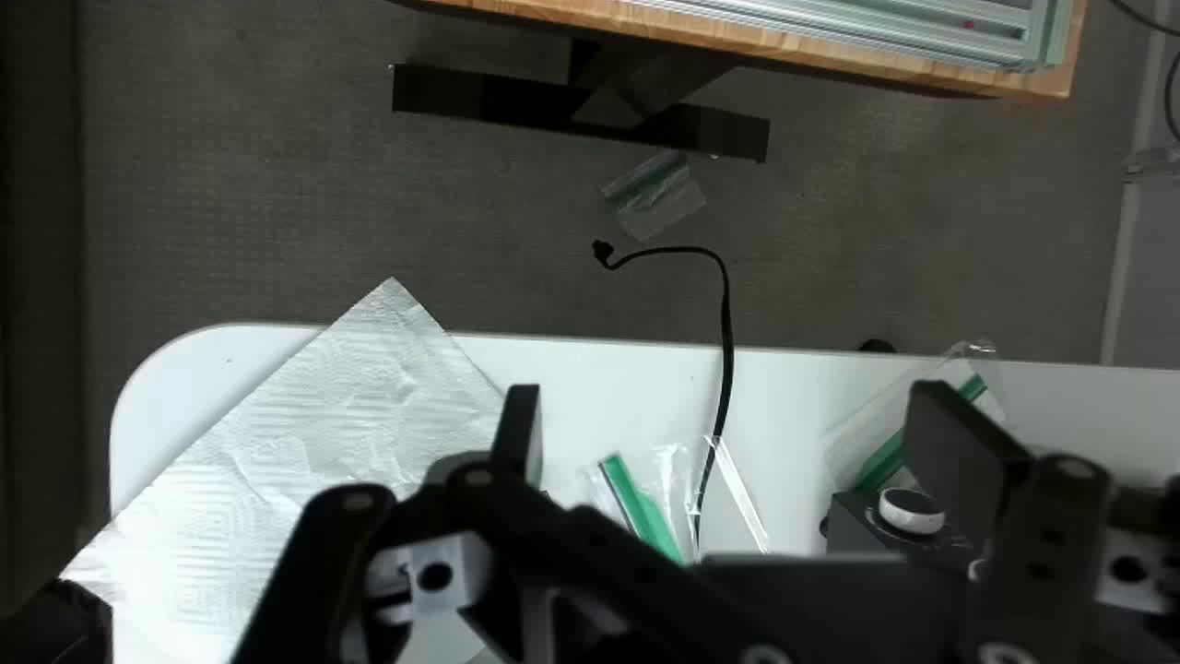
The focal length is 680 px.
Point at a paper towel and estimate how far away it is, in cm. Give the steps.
Position in the image: (322, 416)
Opposite edges: (113, 627), (458, 345)
Size in pixels = sqrt((458 - 113)^2 + (627 - 345)^2) = 446 px
Real size ≈ 27.6 cm
Depth = focal length * real size / size in pixels = 680 * 27.6 / 446 = 42.1 cm
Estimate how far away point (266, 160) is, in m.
1.130
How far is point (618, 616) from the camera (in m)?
0.080
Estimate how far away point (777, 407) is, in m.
0.513
